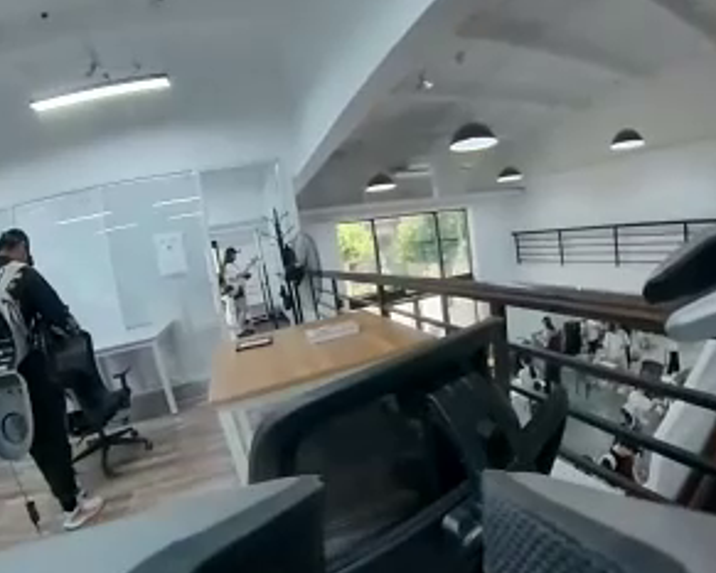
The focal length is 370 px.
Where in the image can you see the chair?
(382, 475)

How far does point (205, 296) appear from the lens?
4153 mm

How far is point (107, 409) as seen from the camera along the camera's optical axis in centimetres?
229.7

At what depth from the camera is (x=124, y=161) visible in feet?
12.38

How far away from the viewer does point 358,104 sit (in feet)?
7.82

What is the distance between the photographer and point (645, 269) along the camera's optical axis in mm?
5238

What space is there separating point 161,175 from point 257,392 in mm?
3508

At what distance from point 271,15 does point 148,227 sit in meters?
2.54

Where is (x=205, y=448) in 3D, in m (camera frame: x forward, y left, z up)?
(2.497, 1.130, -1.160)

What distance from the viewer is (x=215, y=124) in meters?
4.09

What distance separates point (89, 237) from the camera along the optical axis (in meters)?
3.67

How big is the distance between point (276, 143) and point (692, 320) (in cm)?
469.0

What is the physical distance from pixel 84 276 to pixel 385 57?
149.22 inches

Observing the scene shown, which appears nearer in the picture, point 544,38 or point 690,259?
point 690,259

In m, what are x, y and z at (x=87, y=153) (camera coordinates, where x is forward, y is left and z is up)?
(3.618, 3.005, 1.478)

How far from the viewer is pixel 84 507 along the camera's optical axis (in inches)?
69.44

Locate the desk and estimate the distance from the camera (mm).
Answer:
[323, 347], 1793 mm
